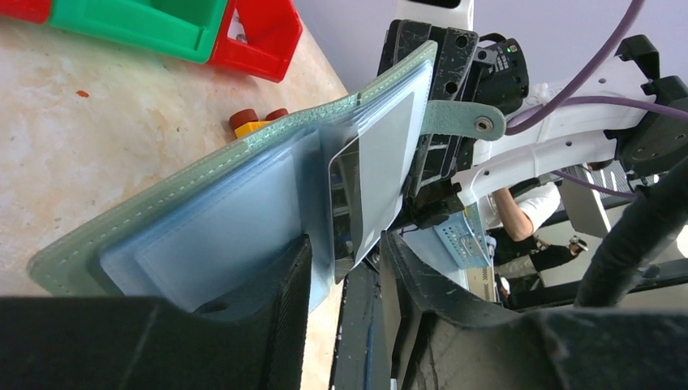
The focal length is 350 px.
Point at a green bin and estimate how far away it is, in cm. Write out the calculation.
Position in the image: (168, 26)
Edge pixels: (74, 31), (217, 31)
Apparent size = 217 - 74 = 143 px
Physical size: about 10.8 cm
Depth = focal length * physical size / apparent size = 350 * 10.8 / 143 = 26.4 cm
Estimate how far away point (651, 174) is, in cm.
42.6
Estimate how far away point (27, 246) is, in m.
0.181
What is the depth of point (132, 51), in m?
0.280
